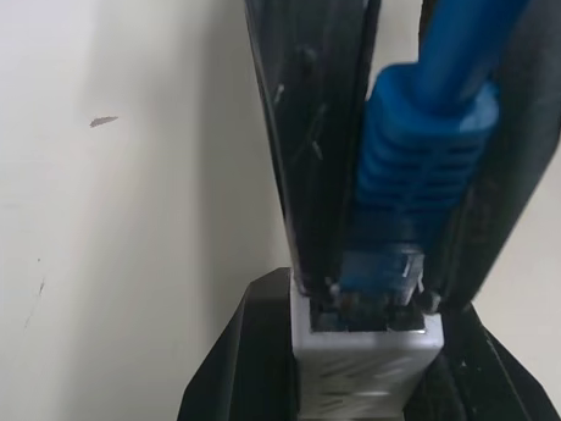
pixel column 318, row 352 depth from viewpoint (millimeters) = 63
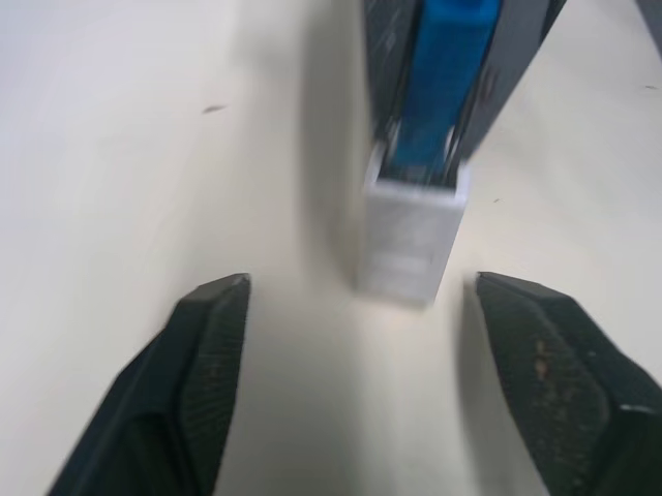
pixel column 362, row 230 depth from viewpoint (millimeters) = 85
